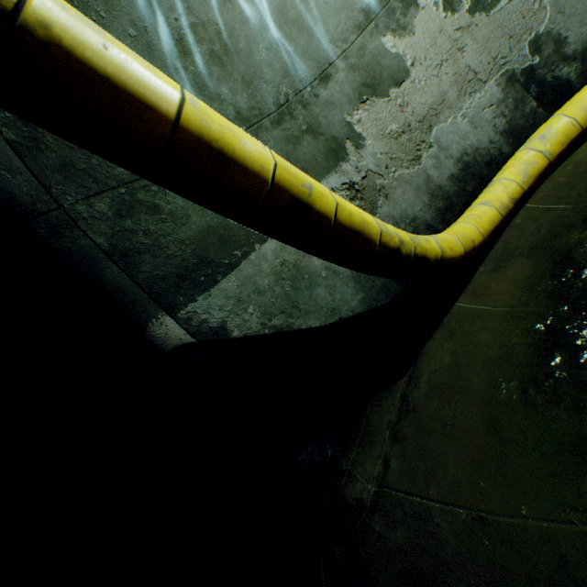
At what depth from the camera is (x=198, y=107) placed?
1236 millimetres

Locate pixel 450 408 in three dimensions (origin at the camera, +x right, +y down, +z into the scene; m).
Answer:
(1.20, 0.88, 2.24)

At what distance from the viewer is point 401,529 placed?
1740 millimetres

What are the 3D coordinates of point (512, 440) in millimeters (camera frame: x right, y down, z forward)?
(1366, 919, 1833)

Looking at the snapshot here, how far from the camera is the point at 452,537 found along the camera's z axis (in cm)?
161

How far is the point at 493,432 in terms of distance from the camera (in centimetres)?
195

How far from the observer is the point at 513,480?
167 centimetres

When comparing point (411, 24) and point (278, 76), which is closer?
point (278, 76)

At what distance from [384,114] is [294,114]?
1.20m

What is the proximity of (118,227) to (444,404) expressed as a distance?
2.74 meters

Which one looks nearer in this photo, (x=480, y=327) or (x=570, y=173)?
(x=480, y=327)

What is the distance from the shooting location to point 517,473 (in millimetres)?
1677

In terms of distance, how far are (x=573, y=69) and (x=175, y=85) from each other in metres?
4.80

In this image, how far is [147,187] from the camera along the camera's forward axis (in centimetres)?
226

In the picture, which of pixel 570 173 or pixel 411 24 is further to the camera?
pixel 411 24

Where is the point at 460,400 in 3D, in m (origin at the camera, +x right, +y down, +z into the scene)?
(1.29, 0.82, 2.25)

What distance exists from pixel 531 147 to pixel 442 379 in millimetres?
3069

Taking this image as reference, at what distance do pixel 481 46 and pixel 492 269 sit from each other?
2.78 m

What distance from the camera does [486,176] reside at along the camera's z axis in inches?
151

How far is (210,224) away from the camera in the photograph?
2496 millimetres

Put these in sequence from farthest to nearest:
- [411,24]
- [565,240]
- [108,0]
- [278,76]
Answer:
1. [411,24]
2. [278,76]
3. [565,240]
4. [108,0]

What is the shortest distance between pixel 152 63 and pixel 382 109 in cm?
263

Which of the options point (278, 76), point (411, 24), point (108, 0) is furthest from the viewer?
point (411, 24)
